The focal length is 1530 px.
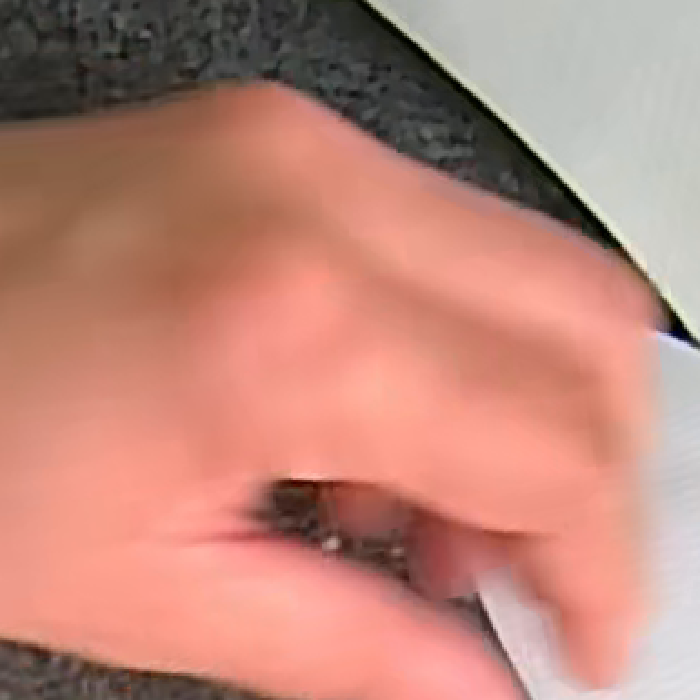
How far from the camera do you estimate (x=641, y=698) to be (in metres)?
0.251

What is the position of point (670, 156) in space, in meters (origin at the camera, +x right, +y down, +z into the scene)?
(0.056, -0.034, 0.264)

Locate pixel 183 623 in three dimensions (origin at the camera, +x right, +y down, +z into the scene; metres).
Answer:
(-0.021, 0.035, 0.199)

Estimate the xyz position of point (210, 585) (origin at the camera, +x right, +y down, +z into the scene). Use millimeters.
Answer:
(-18, 30, 197)

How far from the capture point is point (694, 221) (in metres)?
0.262

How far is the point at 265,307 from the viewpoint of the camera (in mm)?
166

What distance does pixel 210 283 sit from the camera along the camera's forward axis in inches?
6.63

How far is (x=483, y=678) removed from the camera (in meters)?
0.210

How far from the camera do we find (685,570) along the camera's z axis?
9.87 inches

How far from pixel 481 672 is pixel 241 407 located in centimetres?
6.3

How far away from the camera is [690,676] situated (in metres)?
0.249

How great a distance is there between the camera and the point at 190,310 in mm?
168

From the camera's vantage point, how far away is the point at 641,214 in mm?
265
